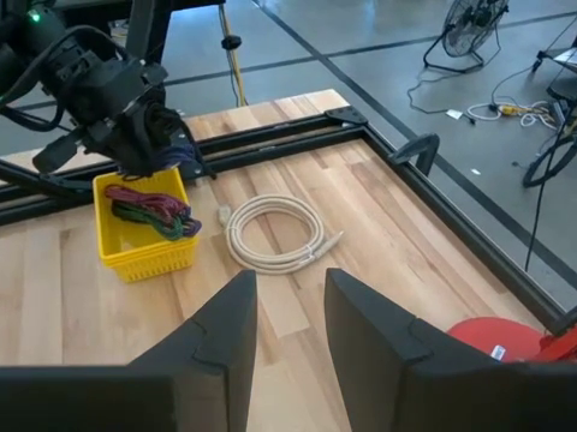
<question>What's the depth of the spot at (182, 177) in this frame?</question>
<answer>About 0.597 m.</answer>
<question>depth of the spot at (235, 340)</question>
<answer>Around 0.065 m.</answer>
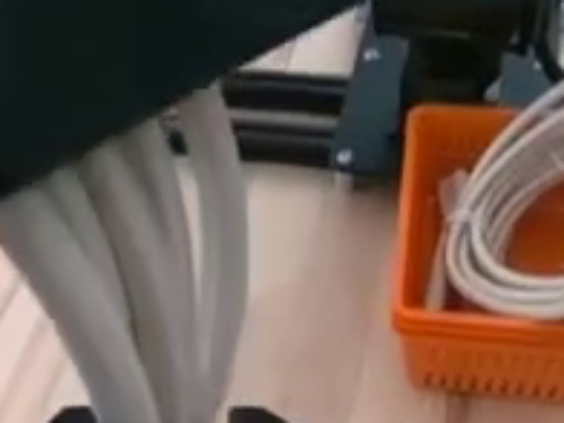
<question>What's the depth of the spot at (502, 182) in this frame?</question>
<answer>About 0.509 m.</answer>
<question>depth of the spot at (10, 110)</question>
<answer>Around 0.080 m.</answer>
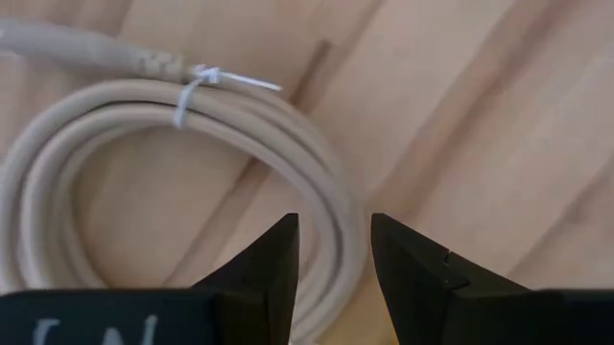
<question>What's the depth of the spot at (585, 167) in this frame?</question>
<answer>About 0.144 m.</answer>
<question>depth of the spot at (291, 116)</question>
<answer>Around 0.109 m.</answer>
